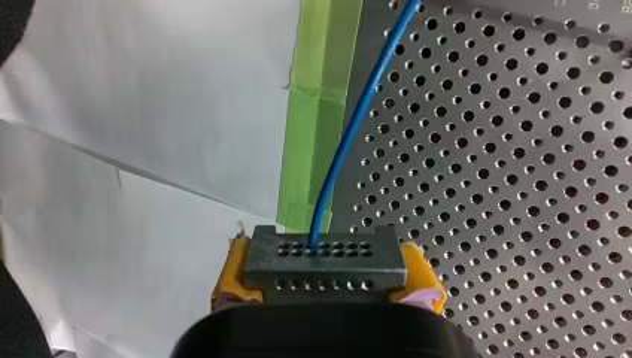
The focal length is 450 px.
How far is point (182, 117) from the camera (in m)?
0.427
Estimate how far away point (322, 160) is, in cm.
38.2
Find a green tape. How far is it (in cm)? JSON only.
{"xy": [330, 17], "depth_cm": 35.3}
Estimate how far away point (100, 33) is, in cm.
44.1
